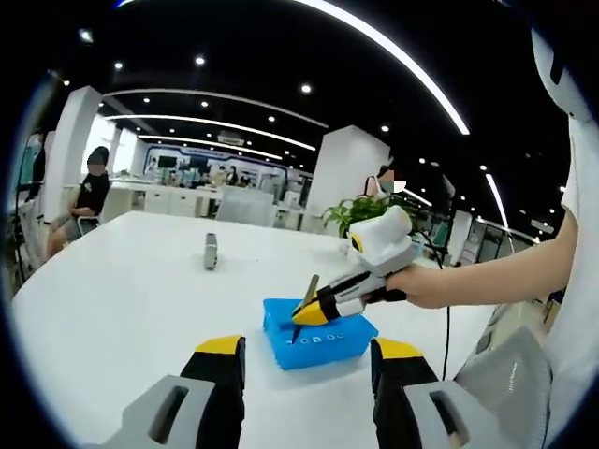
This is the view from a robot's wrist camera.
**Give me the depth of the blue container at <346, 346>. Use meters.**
~0.265 m

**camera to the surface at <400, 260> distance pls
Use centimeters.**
~22.0 cm

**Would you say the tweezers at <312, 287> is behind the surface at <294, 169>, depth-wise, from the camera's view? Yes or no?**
no

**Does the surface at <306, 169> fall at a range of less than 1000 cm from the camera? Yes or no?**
yes

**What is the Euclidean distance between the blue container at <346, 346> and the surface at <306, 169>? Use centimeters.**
~515.2 cm

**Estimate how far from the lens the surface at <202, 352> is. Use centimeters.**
~7.7 cm

